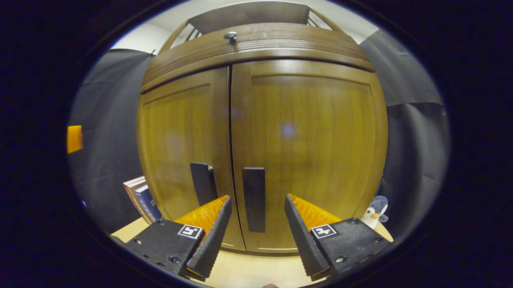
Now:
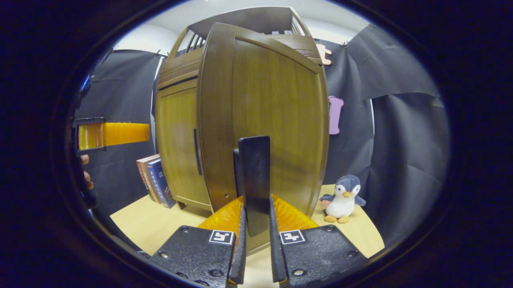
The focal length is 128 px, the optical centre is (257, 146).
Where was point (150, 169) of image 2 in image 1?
[139, 197]
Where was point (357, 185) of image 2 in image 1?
[385, 205]
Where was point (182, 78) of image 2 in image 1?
[171, 75]
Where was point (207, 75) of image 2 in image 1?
moved
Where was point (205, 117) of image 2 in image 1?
moved
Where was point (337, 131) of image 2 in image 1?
hidden
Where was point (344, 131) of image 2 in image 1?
hidden
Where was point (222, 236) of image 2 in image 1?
on the gripper
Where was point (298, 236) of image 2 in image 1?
on the gripper
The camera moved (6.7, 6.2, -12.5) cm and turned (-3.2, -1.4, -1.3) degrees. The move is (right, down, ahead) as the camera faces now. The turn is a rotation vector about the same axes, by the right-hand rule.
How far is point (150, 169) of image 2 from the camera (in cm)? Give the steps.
In image 1: (139, 197)
Lens distortion: too large to triangulate
Estimated depth: about 40.4 cm
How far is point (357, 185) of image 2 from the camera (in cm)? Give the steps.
In image 1: (385, 205)
Lens distortion: too large to triangulate
Estimated depth: about 32.9 cm
